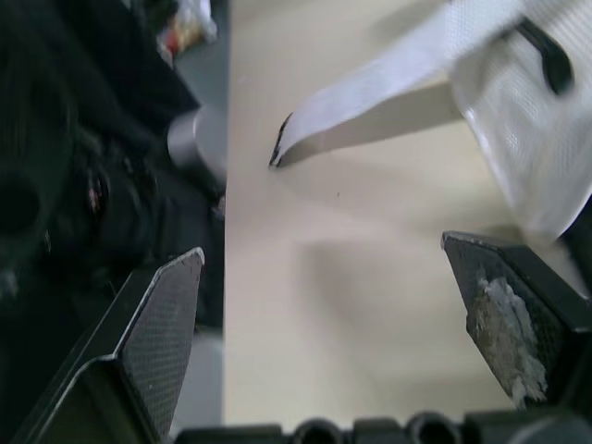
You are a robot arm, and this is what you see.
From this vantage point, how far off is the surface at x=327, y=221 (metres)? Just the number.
0.156
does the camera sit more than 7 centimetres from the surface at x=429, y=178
yes
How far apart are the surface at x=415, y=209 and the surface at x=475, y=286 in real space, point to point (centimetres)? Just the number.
6.2
